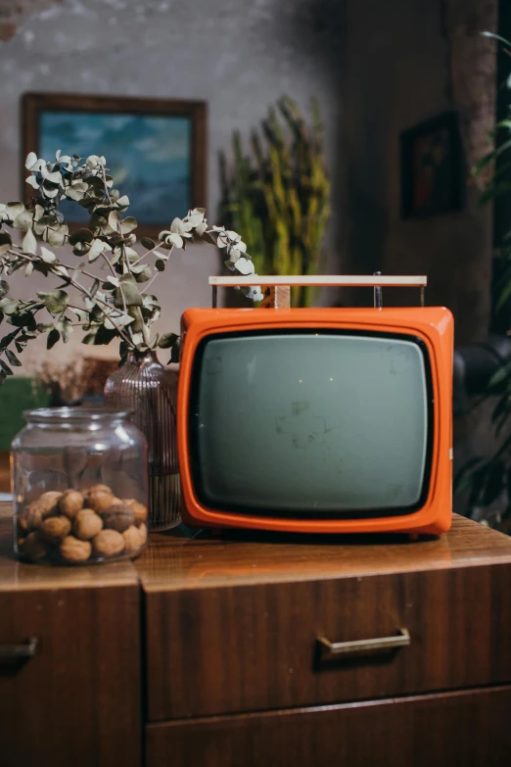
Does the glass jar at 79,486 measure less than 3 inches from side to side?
No.
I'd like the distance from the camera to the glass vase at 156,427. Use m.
1.611
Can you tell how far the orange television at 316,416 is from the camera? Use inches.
59.9
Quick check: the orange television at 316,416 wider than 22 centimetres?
Yes.
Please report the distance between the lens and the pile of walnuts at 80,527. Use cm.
142.8
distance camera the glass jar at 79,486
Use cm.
147.9
